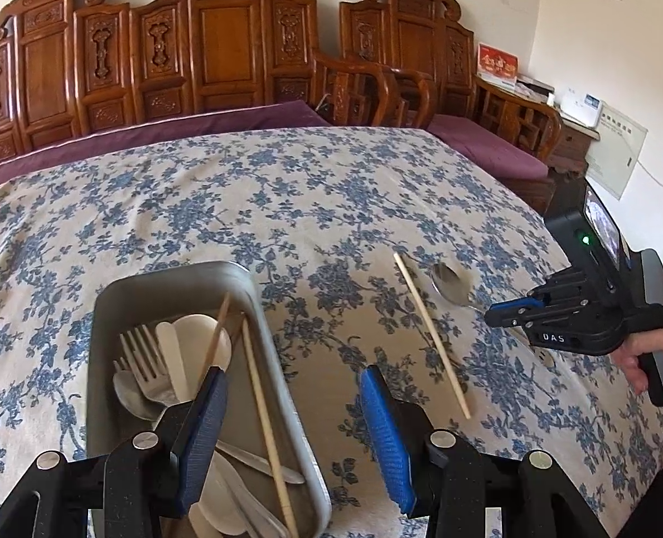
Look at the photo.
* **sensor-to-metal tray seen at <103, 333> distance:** 20.4 cm
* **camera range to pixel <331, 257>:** 36.1 cm
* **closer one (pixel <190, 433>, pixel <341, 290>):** Pixel <190, 433>
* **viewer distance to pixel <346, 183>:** 49.7 cm
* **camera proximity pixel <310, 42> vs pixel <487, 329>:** Pixel <487, 329>
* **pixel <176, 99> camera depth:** 104.4 cm
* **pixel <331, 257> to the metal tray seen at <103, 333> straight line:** 23.3 cm
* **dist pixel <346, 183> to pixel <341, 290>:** 22.9 cm
